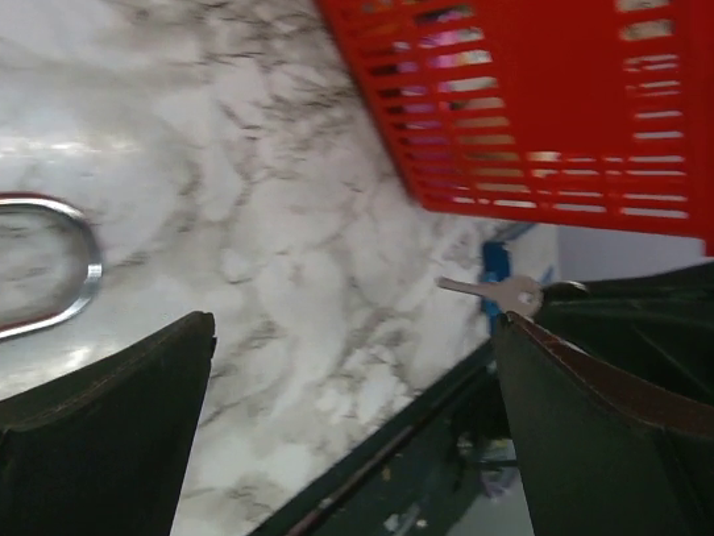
What depth does the camera see the surface at 106,144 at? A rough figure will do. Write numbers in words.
Two hundred thirty-four millimetres.
Relative to the camera, is the surface at 460,462 nearer than the surface at 215,98? True or false?
False.
What's the camera depth reading for the surface at 685,121? A rough figure will do. Write numbers in words.
Two hundred sixty-eight millimetres.
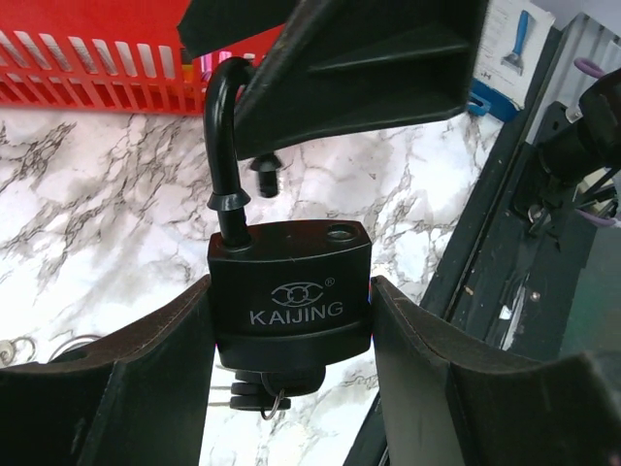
What depth does the camera see the surface at 432,165 at? A rough figure will do. Write numbers in words.
Four hundred forty-two millimetres.
Relative to the camera, is the surface at 604,116 nearer than the surface at 125,347? True or false?
False.
What's the camera depth reading for the surface at 540,91? A rough figure will do. Write numbers in words.
Five hundred twenty-three millimetres.
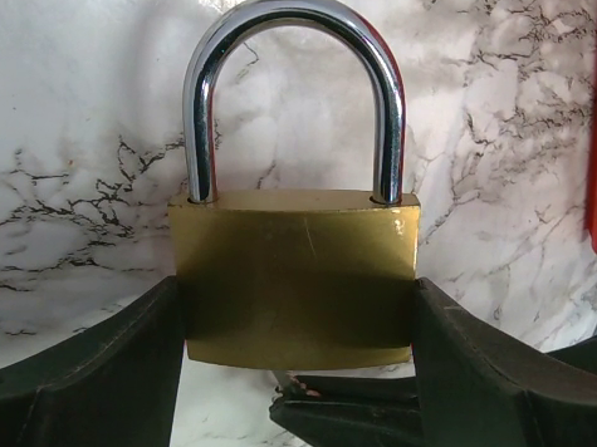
What depth does the camera see the surface at 539,197 at? A rough figure will do. Write numbers in words.
Two hundred ninety-eight millimetres.
Relative to the camera, is the surface at 431,14 nearer than the surface at 223,205? True or false?
False.
What's the camera depth reading for the surface at 304,344? A rough figure will do. Write numbers in words.
One hundred thirty-nine millimetres.
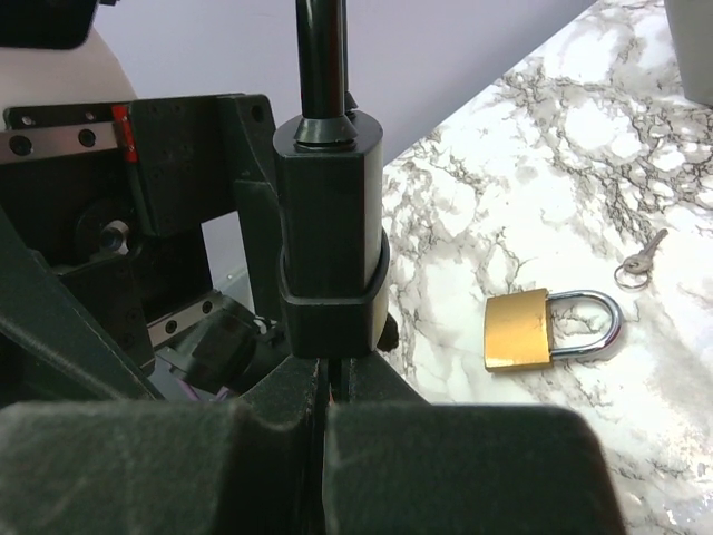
What depth does the camera see the surface at 300,205 at? A rough figure will do. Write numbers in words.
Eighty-six millimetres.
Relative to the camera, is the surface at 662,17 nearer than the surface at 204,381? True or false?
False.
What's the camera depth reading for the surface at 391,186? A rough figure will do. Write numbers in words.
Six hundred millimetres.
